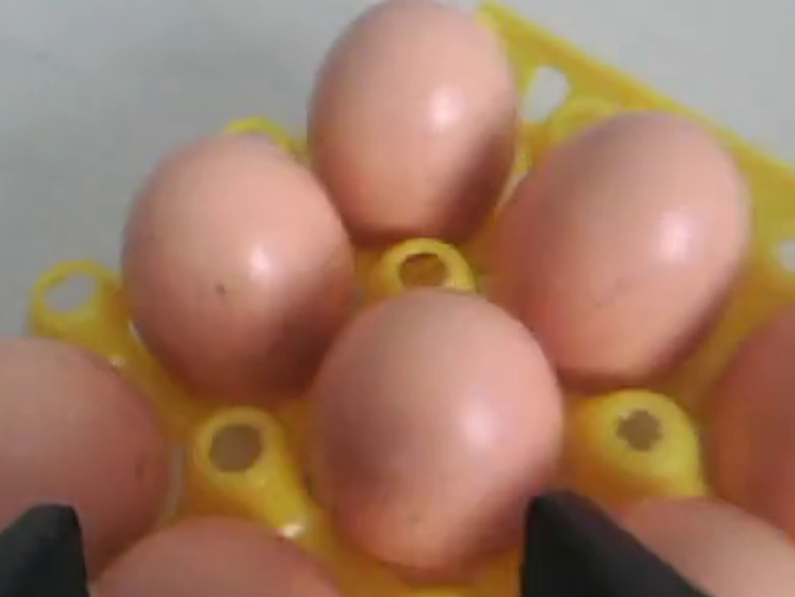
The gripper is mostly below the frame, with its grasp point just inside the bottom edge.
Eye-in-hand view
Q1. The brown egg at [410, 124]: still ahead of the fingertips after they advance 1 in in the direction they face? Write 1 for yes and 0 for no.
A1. 1

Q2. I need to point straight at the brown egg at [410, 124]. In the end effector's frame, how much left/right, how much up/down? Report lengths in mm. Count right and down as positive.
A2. [21, -40]

